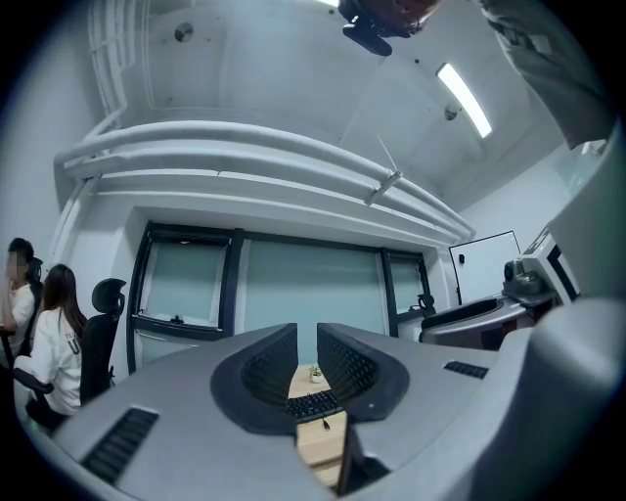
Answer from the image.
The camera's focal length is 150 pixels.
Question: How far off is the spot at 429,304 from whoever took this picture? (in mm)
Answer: 1275 millimetres

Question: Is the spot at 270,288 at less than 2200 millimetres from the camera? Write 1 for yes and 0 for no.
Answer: 1

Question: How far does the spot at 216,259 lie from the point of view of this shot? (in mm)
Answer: 1135 millimetres

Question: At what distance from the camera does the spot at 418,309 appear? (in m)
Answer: 1.648 metres

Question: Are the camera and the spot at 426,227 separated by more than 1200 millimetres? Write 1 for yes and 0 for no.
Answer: 1

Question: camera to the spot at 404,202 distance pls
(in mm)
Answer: 1226 millimetres

